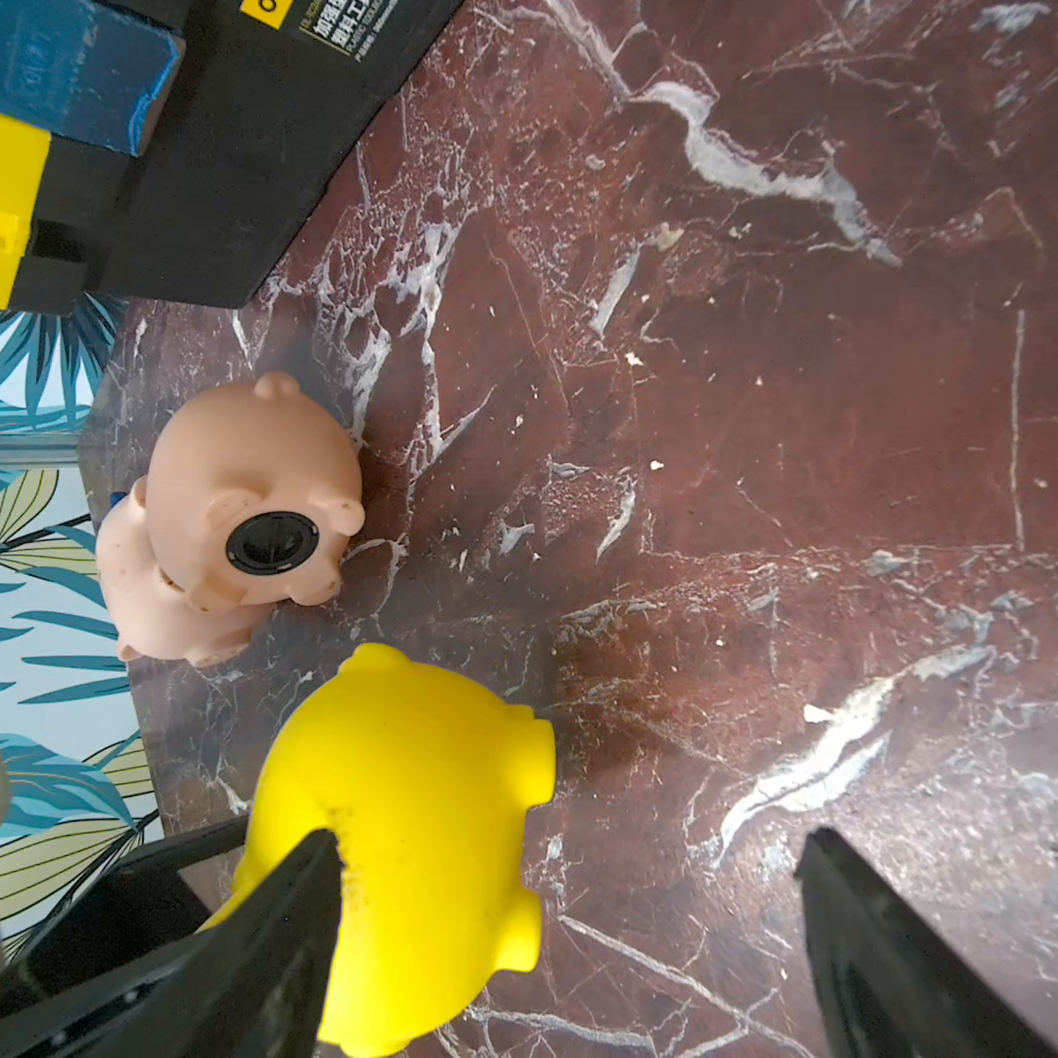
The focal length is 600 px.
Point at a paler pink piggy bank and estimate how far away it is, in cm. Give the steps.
Position in the image: (255, 479)
Opposite edges: (246, 384), (261, 602)
Apparent size = sqrt((261 - 246)^2 + (602 - 384)^2) = 219 px
Real size: about 10.9 cm
Depth = focal length * real size / apparent size = 600 * 10.9 / 219 = 29.9 cm
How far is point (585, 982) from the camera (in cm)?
28.4
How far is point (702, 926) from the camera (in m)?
0.241
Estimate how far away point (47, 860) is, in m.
0.647
